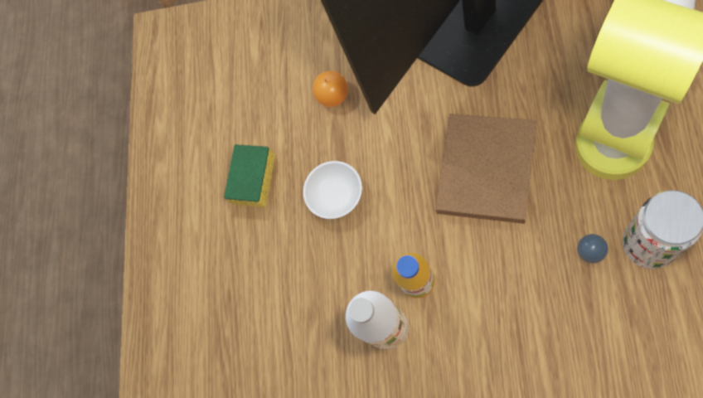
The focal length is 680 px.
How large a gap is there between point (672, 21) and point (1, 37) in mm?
2489

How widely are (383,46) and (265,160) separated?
303mm

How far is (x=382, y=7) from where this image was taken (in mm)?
862

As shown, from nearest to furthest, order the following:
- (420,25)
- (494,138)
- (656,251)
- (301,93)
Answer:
1. (656,251)
2. (420,25)
3. (494,138)
4. (301,93)

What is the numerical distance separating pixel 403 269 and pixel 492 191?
0.680 feet

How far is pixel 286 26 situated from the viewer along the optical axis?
1.23 m

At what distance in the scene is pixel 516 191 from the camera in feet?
3.38

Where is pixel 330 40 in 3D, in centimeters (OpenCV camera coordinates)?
(-3.7, -28.1, 120.2)

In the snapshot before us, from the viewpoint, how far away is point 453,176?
1057mm

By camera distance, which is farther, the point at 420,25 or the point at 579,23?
the point at 579,23

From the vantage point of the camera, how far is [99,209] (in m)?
2.19

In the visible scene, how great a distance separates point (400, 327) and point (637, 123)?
1.346ft

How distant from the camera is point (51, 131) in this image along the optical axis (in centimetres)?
232.2

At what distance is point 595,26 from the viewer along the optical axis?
3.626ft

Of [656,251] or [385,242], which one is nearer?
[656,251]

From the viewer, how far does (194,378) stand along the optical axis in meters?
1.08

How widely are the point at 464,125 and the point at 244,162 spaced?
1.196 ft

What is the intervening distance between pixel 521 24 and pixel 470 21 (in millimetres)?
88

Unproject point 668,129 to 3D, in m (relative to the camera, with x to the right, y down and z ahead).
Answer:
(0.482, -0.105, 1.033)

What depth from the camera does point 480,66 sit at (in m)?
1.12

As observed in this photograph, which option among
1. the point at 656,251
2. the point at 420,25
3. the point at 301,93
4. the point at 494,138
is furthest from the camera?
the point at 301,93

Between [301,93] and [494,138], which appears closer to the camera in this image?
[494,138]

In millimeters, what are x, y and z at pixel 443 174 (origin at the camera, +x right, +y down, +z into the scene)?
(144, -38, 1061)
